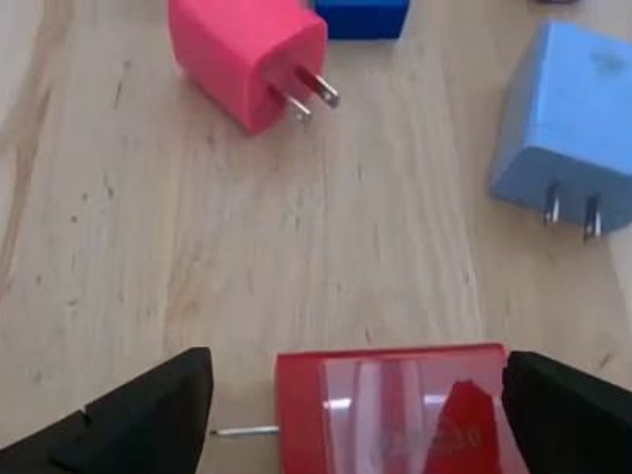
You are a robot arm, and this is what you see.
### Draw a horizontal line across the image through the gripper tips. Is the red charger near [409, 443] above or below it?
below

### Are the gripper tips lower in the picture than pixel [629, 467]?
no

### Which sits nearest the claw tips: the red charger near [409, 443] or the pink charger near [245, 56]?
red charger

